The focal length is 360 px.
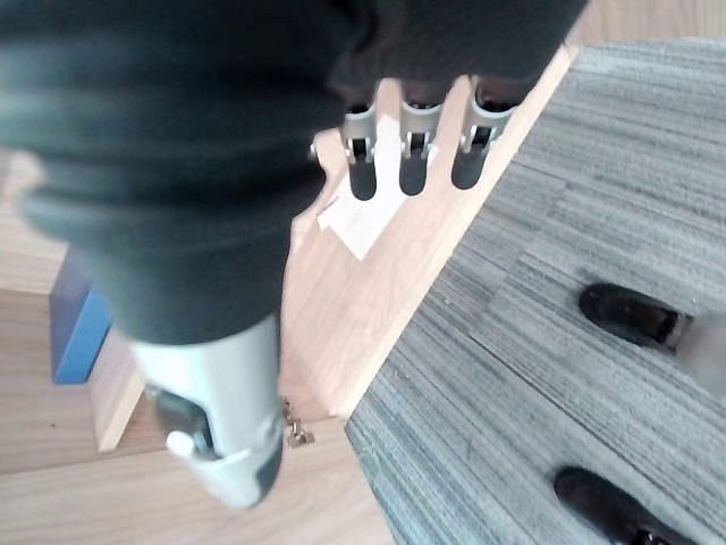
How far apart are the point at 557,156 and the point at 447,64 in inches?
25.19

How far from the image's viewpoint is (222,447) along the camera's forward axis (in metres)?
0.079

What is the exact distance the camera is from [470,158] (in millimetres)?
160

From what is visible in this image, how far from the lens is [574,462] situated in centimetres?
50.0

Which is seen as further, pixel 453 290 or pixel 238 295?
pixel 453 290

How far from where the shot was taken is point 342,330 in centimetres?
69.3

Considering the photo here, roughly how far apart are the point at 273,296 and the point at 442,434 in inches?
24.29

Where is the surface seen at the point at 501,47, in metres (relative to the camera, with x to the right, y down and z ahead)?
(0.029, -0.045, 0.067)

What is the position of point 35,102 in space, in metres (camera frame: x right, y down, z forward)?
(-0.039, -0.024, 0.045)

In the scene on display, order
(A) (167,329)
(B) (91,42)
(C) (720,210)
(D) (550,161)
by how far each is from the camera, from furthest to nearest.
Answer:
(D) (550,161) → (C) (720,210) → (A) (167,329) → (B) (91,42)

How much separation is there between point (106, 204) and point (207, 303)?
0.070 ft

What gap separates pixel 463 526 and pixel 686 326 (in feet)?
1.372

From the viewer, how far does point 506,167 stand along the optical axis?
64.0 cm

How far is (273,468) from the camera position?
0.319ft

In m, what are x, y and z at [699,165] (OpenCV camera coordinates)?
(0.487, -0.173, 0.487)

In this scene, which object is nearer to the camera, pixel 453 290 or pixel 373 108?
pixel 373 108

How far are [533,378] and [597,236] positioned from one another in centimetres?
23.1

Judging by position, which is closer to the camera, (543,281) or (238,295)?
(238,295)

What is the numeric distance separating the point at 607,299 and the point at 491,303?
15.4cm

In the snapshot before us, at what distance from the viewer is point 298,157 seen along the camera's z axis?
6.2cm

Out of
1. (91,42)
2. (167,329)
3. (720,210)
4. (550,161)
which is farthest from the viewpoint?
(550,161)

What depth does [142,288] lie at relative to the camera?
0.195 feet

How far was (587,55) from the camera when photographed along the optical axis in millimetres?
608
